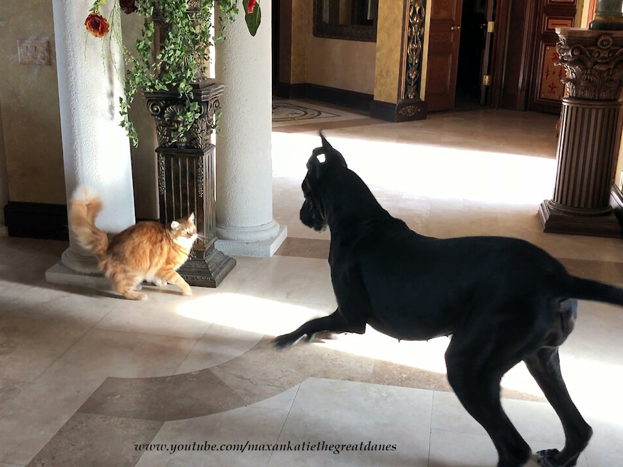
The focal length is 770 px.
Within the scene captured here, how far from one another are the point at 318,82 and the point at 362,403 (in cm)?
844

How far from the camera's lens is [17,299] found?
4046 millimetres

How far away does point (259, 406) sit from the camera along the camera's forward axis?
120 inches

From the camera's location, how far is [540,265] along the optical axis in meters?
2.24

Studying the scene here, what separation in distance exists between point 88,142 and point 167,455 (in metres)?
1.89

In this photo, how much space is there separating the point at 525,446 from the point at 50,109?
11.8ft

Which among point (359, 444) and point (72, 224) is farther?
point (72, 224)

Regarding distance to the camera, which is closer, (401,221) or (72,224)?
(401,221)

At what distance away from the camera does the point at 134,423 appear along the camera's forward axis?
292cm

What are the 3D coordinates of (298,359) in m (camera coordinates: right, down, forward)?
(-0.06, 0.56, 3.46)

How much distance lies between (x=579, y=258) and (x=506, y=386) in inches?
74.2

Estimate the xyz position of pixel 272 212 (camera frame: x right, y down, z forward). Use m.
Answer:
(-0.28, -0.15, 5.58)

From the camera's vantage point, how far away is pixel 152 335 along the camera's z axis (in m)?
3.66

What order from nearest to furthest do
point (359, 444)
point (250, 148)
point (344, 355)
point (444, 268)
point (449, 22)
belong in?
point (444, 268), point (359, 444), point (344, 355), point (250, 148), point (449, 22)

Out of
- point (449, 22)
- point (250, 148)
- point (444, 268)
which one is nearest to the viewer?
point (444, 268)

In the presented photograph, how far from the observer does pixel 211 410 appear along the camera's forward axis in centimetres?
301

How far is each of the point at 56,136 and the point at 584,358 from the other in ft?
11.0

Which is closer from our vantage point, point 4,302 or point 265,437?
point 265,437

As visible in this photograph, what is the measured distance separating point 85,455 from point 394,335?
3.85 ft

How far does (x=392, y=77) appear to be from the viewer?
9402 millimetres

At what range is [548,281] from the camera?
2201mm

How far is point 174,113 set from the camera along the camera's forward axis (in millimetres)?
3985

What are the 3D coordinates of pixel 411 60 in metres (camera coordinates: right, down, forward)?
(1.22, -2.10, 9.37)
